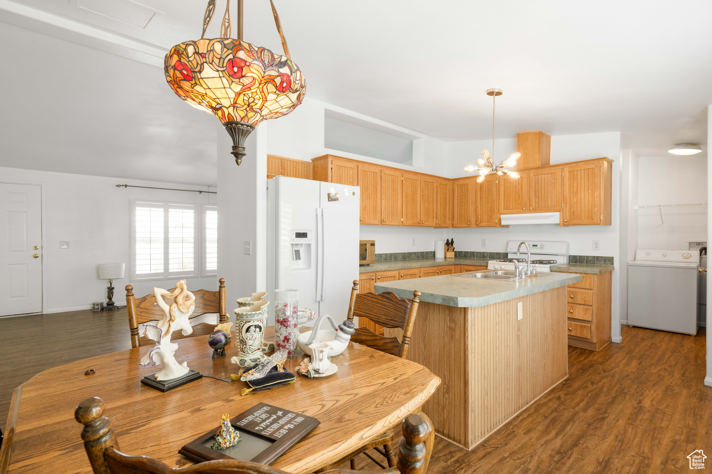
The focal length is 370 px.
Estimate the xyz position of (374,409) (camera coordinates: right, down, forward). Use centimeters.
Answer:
(5, 46, 97)

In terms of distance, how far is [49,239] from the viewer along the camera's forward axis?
6063mm

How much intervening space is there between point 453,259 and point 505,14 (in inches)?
137

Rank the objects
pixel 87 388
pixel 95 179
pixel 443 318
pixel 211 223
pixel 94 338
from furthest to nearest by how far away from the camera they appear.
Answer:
pixel 211 223 > pixel 95 179 > pixel 94 338 > pixel 443 318 > pixel 87 388

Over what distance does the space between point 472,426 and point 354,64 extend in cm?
274

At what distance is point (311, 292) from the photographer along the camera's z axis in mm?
3257

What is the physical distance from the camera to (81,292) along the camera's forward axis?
6330 millimetres

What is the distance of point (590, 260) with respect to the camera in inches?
179

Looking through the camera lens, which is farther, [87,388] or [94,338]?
[94,338]

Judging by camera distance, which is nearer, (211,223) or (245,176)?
(245,176)

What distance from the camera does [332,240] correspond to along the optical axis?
3424mm

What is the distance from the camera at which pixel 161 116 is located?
13.6ft

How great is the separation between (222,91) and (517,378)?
2.45 metres

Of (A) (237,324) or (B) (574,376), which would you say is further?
(B) (574,376)

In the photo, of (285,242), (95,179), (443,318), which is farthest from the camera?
(95,179)

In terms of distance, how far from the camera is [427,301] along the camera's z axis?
2153 millimetres

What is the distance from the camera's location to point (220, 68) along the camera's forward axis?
108 centimetres

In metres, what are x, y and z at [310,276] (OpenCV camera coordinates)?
(-0.41, 0.35, 3.26)

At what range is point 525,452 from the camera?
2037 millimetres

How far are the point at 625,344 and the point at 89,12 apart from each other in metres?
5.72

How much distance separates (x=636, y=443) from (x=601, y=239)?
2963mm

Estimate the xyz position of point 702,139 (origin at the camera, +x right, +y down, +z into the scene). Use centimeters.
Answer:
(432, -122, 456)

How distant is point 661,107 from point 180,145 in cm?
571
